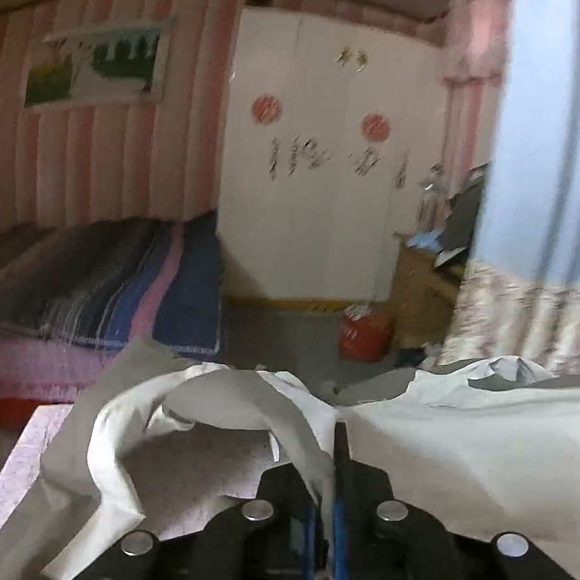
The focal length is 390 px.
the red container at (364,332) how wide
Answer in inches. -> 12.5 in
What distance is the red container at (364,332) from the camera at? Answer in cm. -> 226.8 cm
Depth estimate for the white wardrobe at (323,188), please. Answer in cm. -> 255.0 cm
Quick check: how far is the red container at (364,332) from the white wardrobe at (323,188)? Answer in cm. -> 107.2 cm
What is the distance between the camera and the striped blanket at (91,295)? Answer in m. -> 1.366 m
